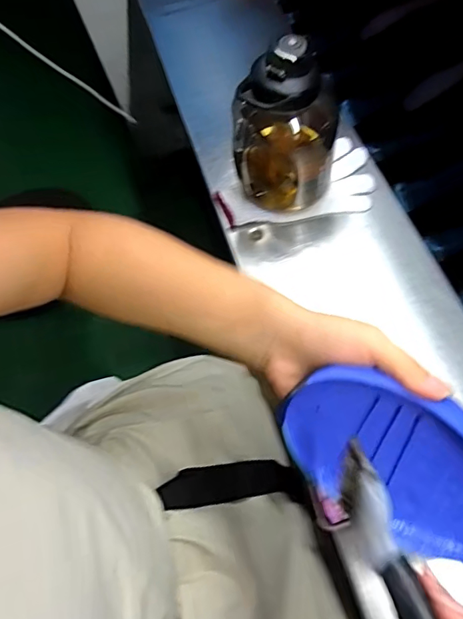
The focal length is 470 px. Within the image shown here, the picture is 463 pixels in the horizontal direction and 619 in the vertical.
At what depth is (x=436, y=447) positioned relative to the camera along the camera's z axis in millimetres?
289

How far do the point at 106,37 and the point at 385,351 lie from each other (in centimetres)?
118.5

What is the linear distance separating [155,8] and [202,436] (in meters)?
0.77

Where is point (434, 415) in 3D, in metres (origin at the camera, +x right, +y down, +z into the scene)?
(0.121, 0.061, 0.281)

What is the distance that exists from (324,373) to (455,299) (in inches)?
14.08

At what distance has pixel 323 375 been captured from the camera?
286mm

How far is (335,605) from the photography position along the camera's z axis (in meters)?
0.53

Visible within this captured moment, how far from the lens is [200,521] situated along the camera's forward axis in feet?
1.38

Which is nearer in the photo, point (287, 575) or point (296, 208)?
point (287, 575)

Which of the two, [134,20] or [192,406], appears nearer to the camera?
[192,406]

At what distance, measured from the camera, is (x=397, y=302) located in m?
0.57

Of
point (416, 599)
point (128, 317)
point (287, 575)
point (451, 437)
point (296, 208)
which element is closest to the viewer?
point (416, 599)

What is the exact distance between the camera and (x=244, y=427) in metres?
0.55

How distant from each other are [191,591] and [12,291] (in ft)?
0.81

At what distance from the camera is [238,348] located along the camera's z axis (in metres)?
0.33

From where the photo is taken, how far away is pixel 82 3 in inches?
41.41

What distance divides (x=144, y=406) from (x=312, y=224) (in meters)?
0.30

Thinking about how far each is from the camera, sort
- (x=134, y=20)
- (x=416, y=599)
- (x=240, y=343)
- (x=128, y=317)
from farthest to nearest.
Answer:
(x=134, y=20) → (x=128, y=317) → (x=240, y=343) → (x=416, y=599)

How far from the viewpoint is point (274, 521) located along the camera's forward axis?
495mm

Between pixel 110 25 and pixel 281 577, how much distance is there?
1.17 m

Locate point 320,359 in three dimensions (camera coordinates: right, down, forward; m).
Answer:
(0.055, 0.027, 0.291)

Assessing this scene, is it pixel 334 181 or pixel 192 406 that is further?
pixel 334 181

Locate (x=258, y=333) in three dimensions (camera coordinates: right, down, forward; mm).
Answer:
(20, 12, 314)
